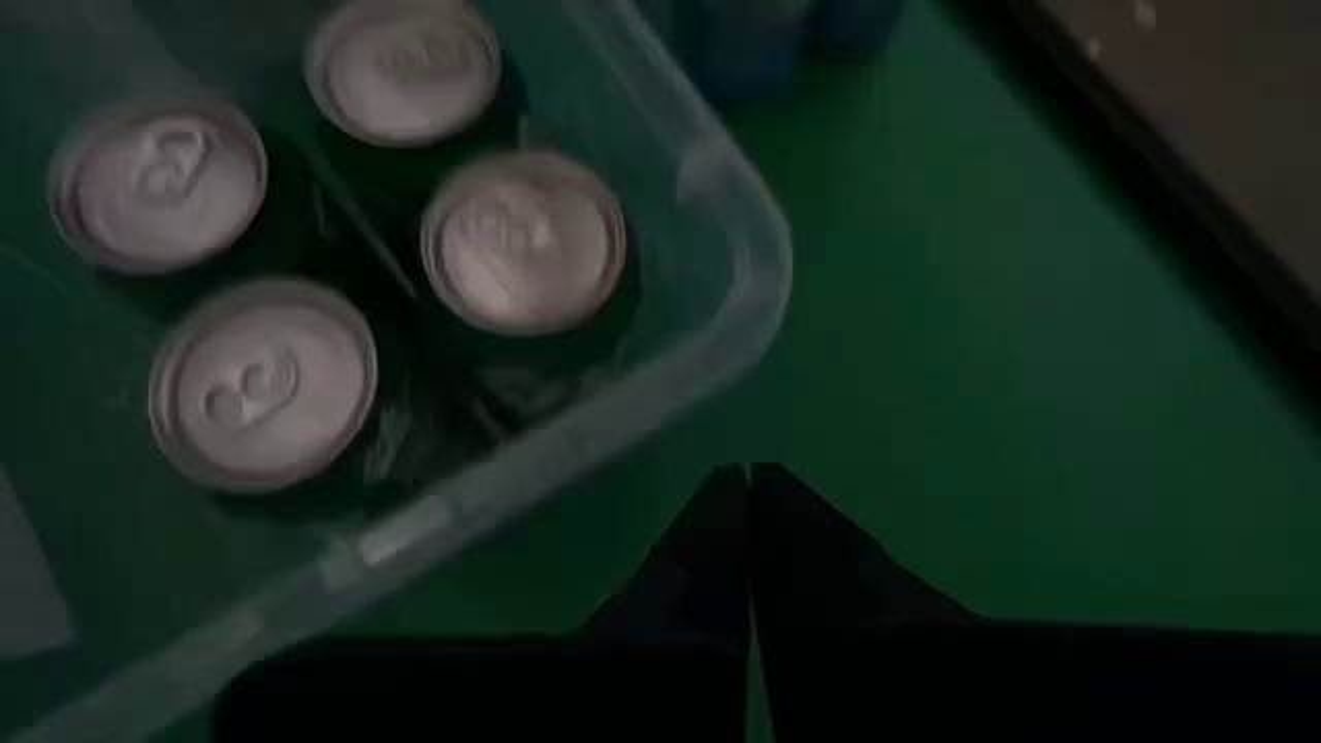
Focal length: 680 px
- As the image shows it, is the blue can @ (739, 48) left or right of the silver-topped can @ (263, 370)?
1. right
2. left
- 1
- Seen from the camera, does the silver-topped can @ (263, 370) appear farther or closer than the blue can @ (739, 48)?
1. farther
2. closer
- 2
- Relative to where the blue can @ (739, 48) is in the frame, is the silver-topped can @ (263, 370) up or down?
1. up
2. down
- 2
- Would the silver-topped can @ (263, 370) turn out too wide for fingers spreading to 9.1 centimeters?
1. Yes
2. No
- 2
